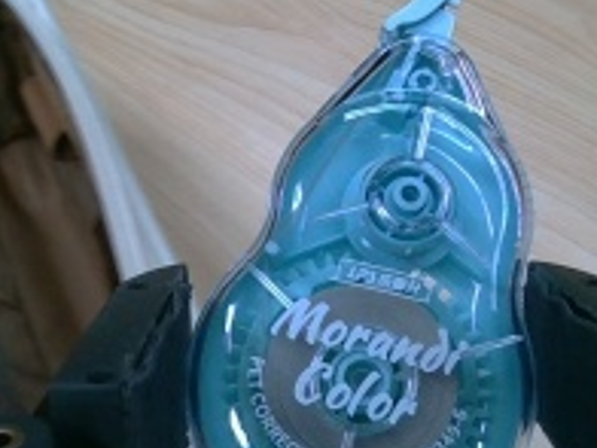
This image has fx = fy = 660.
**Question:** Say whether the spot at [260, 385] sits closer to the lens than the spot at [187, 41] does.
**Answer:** Yep

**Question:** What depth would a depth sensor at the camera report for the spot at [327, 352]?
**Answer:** 87 millimeters

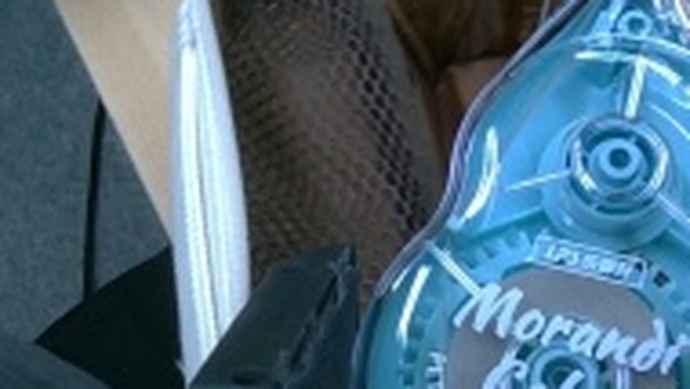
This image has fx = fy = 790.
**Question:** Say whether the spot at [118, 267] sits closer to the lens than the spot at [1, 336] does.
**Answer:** Nope

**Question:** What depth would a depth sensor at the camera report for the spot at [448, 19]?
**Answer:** 246 millimeters

